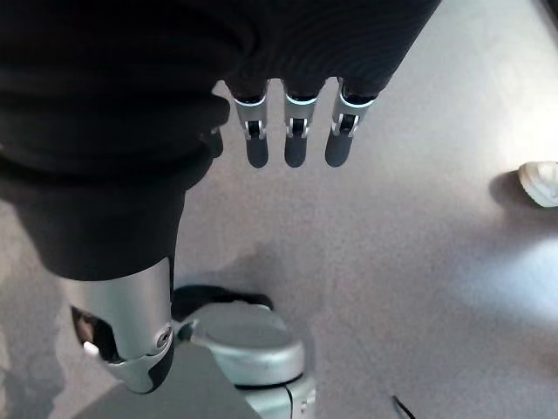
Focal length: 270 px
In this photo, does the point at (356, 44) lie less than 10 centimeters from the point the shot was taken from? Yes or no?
Yes.

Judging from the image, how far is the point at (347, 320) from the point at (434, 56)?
72.8 centimeters.

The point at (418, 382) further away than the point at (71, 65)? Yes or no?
Yes.

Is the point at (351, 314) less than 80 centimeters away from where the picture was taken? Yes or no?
Yes.

